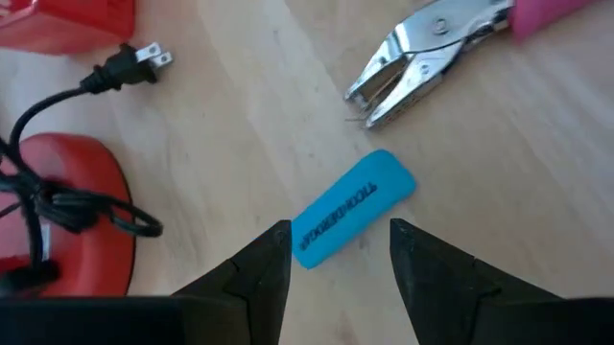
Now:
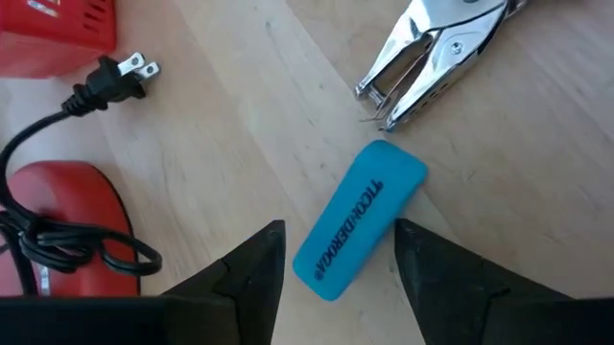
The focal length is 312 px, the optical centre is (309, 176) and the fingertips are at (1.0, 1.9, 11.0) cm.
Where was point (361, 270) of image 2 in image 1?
[342, 248]
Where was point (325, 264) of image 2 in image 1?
[311, 238]
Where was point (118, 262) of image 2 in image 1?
[126, 222]
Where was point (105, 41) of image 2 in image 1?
[122, 29]
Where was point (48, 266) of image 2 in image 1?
[56, 226]
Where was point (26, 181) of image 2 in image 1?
[36, 149]
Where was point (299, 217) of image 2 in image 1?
[289, 199]
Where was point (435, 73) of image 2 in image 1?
[407, 87]
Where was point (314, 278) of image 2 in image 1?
[298, 248]
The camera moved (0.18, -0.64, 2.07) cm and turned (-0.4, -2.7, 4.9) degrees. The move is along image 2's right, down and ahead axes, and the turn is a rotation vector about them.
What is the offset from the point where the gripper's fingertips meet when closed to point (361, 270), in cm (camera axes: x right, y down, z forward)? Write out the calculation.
Match in image 1: (342, 248)
Lens distortion: small
Corrected for the turn = (342, 248) rotated by (0.4, 2.7, -4.9) degrees = (363, 242)
Disparity in y = 242 - 270 = -28 px
Pixels from centre = 242 - 176 = 66 px
Depth = (focal length * move down - pixels from centre * move ahead) / disparity = (312 * (-0.64) - 66 * 2.07) / (-28) = (-199.68 - 136.62) / (-28) = -336.3 / (-28) = 12.0 cm
Right of the camera = (x - centre x) * depth / focal length = (361 - 309) * 12.0 / 312 = 2.0 cm
Down from the camera = (y - centre y) * depth / focal length = (270 - 176) * 12.0 / 312 = 3.6 cm
From the fingertips = (right, down, depth) - fingertips = (2.0, 3.6, 12.0) - (1.0, 1.9, 11.0) = (1.0, 1.7, 1.0) cm
Is that point where the fingertips would close? no
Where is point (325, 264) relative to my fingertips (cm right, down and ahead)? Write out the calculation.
Match in image 1: (311, 238)
Lens distortion: small
Corrected for the turn = (311, 238) rotated by (0.4, 2.7, -4.9) degrees = (331, 235)
Disparity in y = 235 - 264 = -29 px
Pixels from centre = 235 - 176 = 59 px
Depth = (focal length * move down - pixels from centre * move ahead) / disparity = (312 * (-0.64) - 59 * 2.07) / (-29) = (-199.68 - 122.13) / (-29) = -321.81 / (-29) = 11.1 cm
Right of the camera = (x - centre x) * depth / focal length = (325 - 309) * 11.1 / 312 = 0.6 cm
Down from the camera = (y - centre y) * depth / focal length = (264 - 176) * 11.1 / 312 = 3.1 cm
From the fingertips = (right, down, depth) - fingertips = (0.6, 3.1, 11.1) - (1.0, 1.9, 11.0) = (-0.4, 1.2, 0.1) cm
Is that point where the fingertips would close? maybe
